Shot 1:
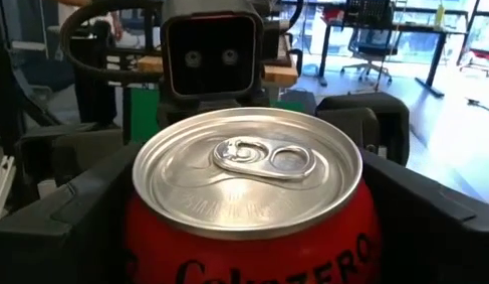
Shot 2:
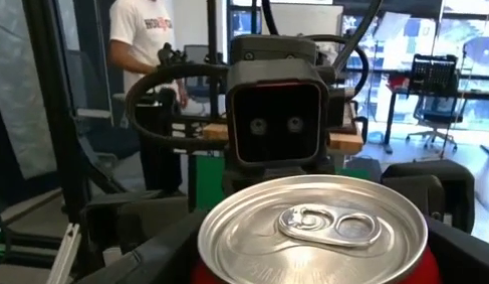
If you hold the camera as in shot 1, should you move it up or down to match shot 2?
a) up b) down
a)
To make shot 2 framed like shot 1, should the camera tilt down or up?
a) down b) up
a)
